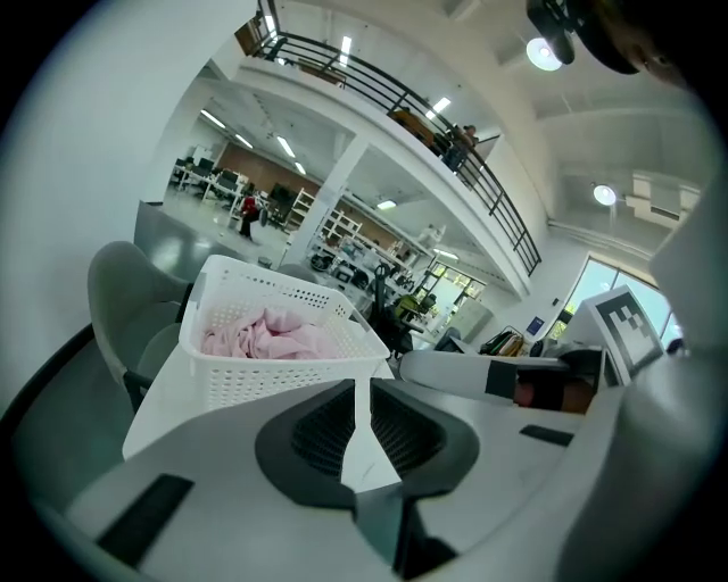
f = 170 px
Q1. distance from the surface at (x=451, y=201) to the surface at (x=502, y=263) in meters?
A1. approx. 2.01m

Q2. If I'm looking through this camera, how far away is the surface at (x=518, y=231) in meters?
A2. approx. 3.23m

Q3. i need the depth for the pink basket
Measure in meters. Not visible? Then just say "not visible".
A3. not visible

Q4. depth from camera for the basket
Measure in meters. Not visible? Then just say "not visible".
A4. approx. 0.20m

